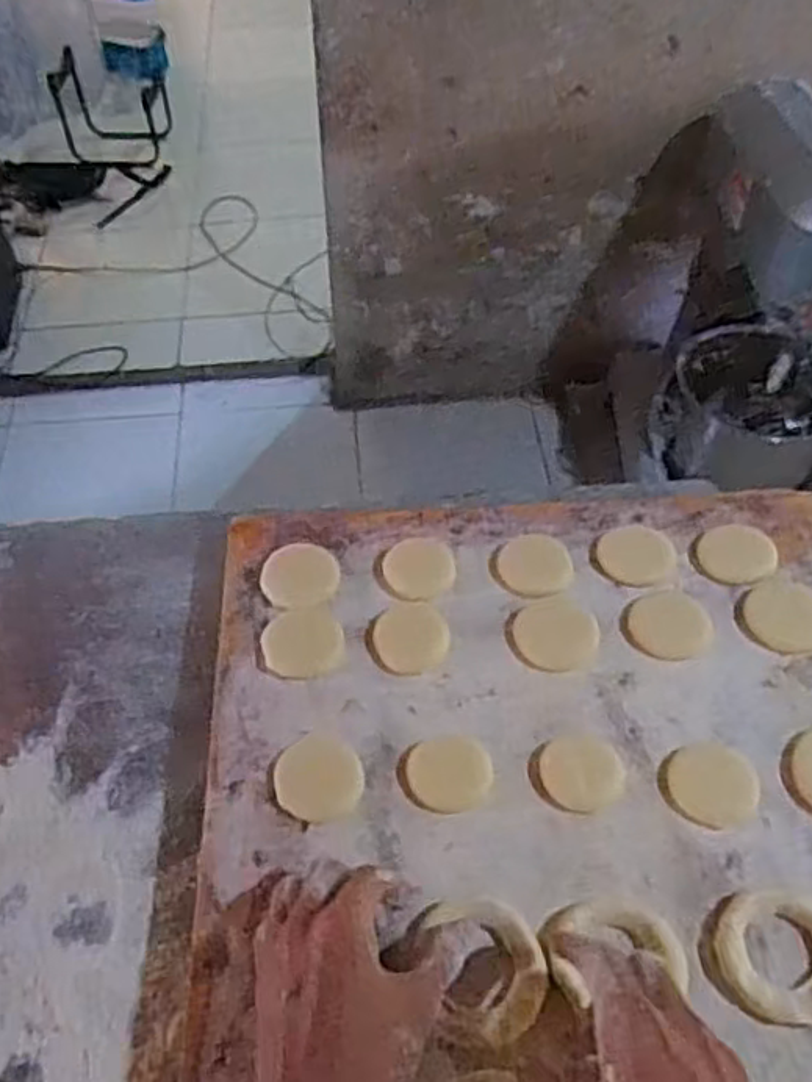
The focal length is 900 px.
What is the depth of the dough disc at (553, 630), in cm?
57.5
